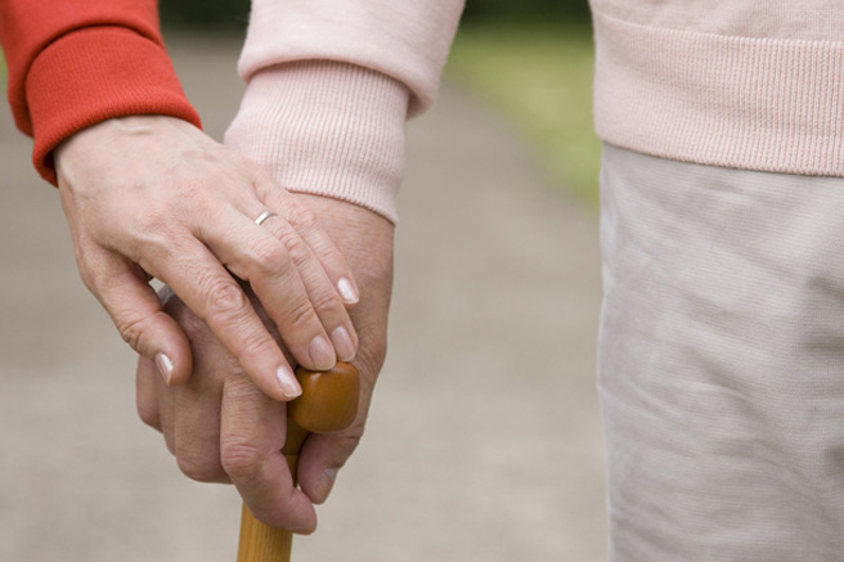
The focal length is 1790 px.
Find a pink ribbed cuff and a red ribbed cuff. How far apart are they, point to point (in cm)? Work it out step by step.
Pink ribbed cuff: at (327, 131), depth ≈ 83.5 cm
Red ribbed cuff: at (98, 86), depth ≈ 83.3 cm
Difference in the image plane ≈ 10.8 cm
Depth difference = 83.5 - 83.3 = 0.2 cm
Straight-line distance = √(difference in the image plane² + depth difference²) = √(10.8² + 0.2²) = 10.8 cm
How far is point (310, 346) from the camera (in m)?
0.79
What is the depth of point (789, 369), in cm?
77.9
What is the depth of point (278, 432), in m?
0.80
